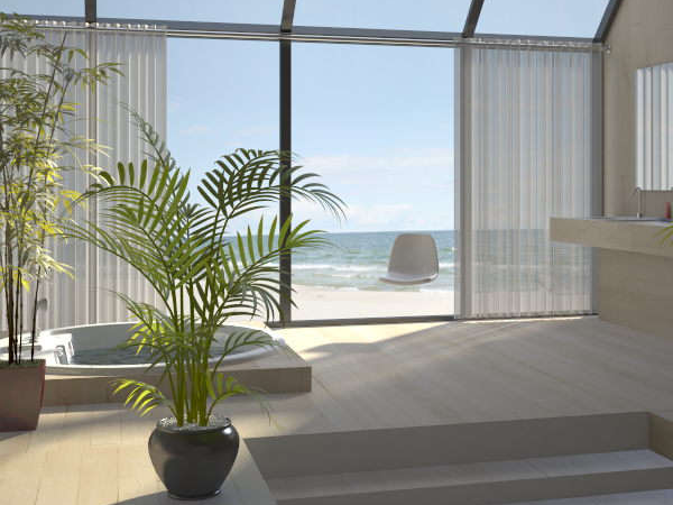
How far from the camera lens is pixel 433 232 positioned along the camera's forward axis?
17600 mm

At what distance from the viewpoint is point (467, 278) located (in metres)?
7.34

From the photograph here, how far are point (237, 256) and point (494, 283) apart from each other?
1042 cm

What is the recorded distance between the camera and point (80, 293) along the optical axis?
6735mm

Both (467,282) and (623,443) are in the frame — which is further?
(467,282)

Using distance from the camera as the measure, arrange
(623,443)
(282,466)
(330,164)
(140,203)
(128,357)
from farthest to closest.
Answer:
(330,164)
(128,357)
(623,443)
(282,466)
(140,203)

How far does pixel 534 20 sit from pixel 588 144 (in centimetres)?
1040

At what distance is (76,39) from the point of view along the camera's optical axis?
21.7 feet

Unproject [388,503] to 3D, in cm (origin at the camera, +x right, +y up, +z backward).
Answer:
(21, -98, -396)

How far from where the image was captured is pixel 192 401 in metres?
3.39

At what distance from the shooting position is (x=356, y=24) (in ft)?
56.8

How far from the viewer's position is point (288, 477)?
4146 mm

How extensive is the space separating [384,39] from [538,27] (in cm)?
1096

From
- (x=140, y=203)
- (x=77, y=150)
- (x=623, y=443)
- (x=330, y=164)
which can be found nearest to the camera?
(x=140, y=203)

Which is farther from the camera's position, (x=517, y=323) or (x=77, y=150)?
(x=517, y=323)

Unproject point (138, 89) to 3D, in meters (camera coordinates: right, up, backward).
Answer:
(-1.34, 1.11, -6.71)

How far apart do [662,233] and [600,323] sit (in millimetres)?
1547

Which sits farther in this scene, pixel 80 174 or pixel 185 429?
pixel 80 174

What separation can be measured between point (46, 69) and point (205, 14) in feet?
35.4

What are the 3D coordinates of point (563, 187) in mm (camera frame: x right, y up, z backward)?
(1729, 490, -7478)

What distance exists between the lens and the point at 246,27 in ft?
22.8

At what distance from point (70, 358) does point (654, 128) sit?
4147 millimetres

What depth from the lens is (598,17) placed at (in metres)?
17.1
